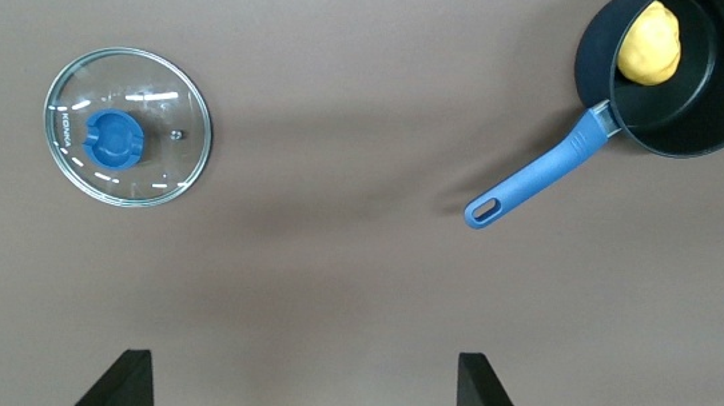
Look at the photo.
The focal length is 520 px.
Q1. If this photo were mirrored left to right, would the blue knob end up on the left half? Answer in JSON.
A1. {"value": "no"}

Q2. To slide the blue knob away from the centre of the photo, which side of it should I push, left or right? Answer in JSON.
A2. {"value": "right"}

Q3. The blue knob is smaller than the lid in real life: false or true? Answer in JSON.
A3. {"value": "true"}

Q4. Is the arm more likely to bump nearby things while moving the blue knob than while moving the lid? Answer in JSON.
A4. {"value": "no"}

